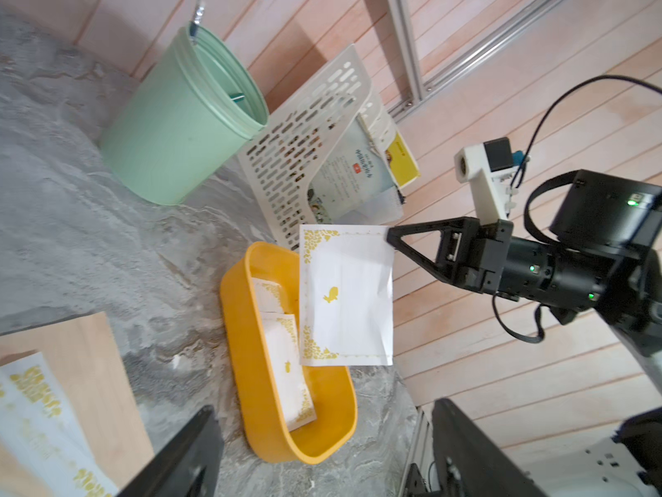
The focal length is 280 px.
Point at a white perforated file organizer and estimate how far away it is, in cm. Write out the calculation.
Location: (285, 154)
Edges: (261, 208), (371, 82)
Apparent size = sqrt((371 - 261)^2 + (208 - 82)^2) = 167 px
True size: about 26.9 cm
Depth = focal length * true size / apparent size = 280 * 26.9 / 167 = 45.1 cm
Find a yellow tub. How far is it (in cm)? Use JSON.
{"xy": [269, 261], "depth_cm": 39.0}
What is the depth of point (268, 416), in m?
0.264
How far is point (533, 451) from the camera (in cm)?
67.5
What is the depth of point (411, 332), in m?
0.784
